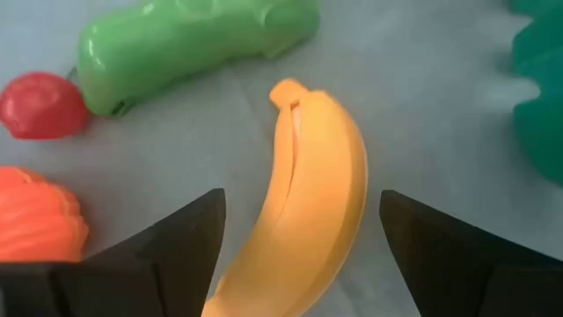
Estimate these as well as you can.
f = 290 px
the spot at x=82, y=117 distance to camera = 105 millimetres
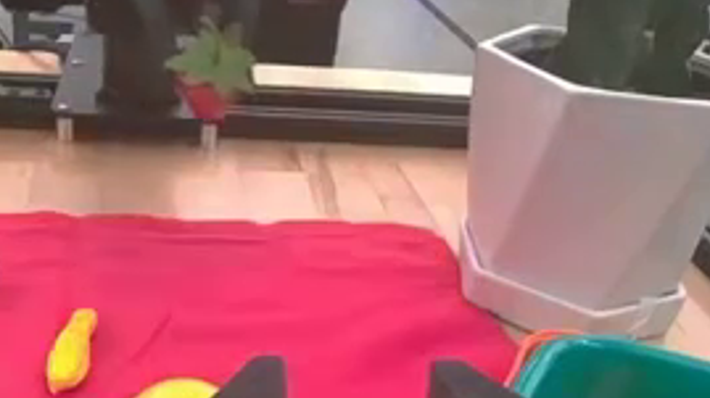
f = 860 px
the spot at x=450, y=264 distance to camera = 528 millimetres
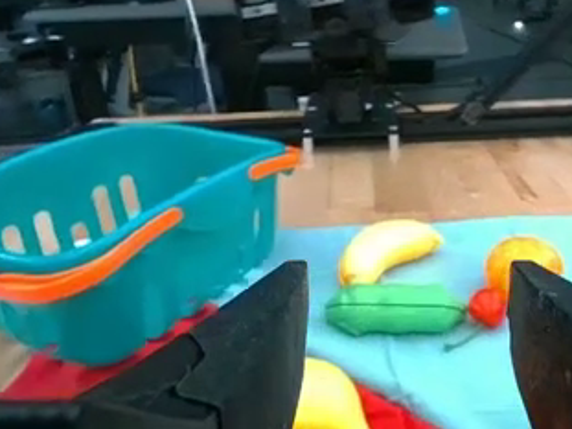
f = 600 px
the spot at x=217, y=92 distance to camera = 1072 millimetres
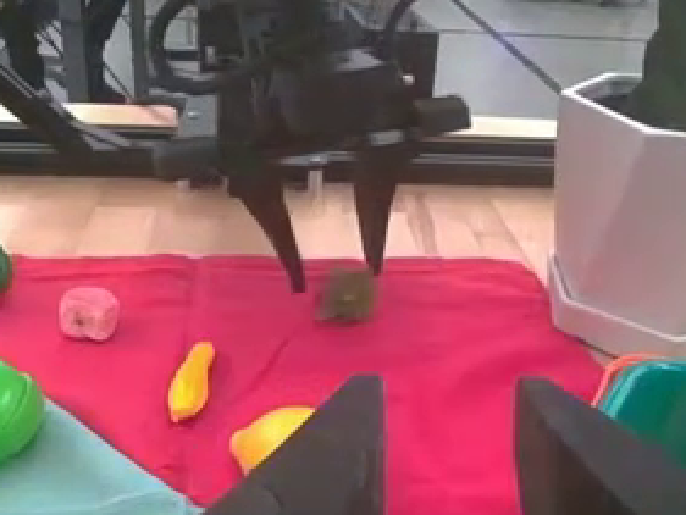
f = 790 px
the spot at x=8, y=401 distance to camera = 341 millimetres
